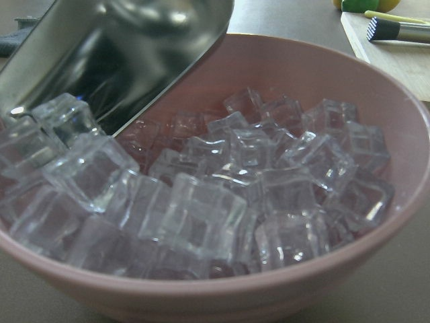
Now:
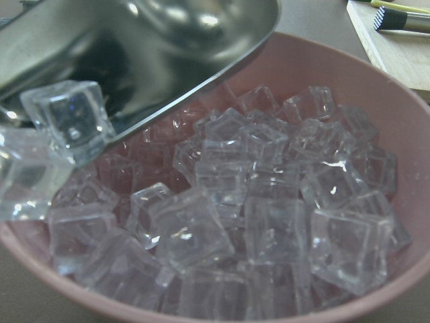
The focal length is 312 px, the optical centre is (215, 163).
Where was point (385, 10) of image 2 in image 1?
[377, 21]
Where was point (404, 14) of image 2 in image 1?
[396, 24]
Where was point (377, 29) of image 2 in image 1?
[370, 40]
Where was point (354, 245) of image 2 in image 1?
hidden
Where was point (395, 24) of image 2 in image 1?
[388, 34]
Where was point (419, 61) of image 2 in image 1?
[413, 71]
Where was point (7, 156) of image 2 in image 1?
out of view
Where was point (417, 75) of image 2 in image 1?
[410, 85]
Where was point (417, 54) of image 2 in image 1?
[411, 64]
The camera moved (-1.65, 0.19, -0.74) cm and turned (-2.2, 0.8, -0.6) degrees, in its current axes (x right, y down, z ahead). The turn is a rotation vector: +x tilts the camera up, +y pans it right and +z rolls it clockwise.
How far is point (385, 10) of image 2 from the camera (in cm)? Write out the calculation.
In image 1: (377, 21)
Lens distortion: small
With the camera's turn undone = (377, 21) rotated by (2.2, -0.8, 0.6) degrees = (376, 9)
Shift in x = 376 - 385 = -9 px, too small to triangulate
Estimated depth ≈ 44.3 cm
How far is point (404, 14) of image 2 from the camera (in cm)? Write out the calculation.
In image 1: (396, 24)
Lens distortion: small
With the camera's turn undone = (396, 24) rotated by (2.2, -0.8, 0.6) degrees = (395, 12)
Shift in x = 395 - 404 = -9 px, too small to triangulate
Estimated depth ≈ 44.1 cm
